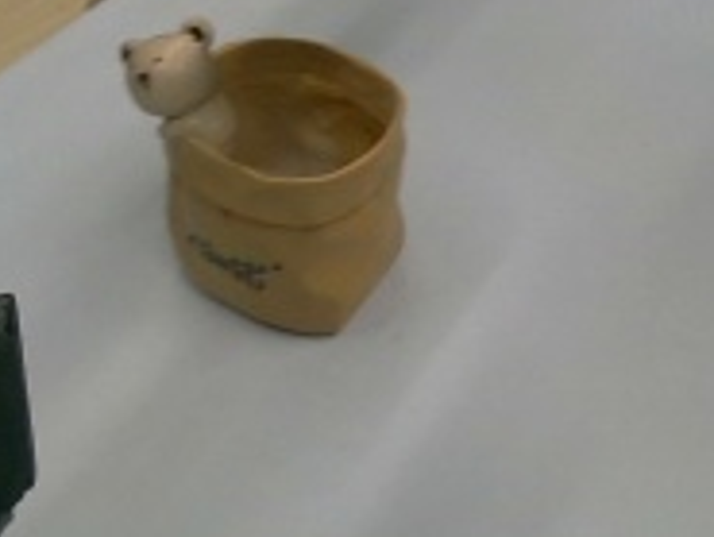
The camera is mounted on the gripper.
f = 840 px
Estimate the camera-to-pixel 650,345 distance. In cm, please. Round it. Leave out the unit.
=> 30
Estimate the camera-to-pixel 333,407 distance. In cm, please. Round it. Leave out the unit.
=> 28
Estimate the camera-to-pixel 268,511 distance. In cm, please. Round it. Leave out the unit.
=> 26
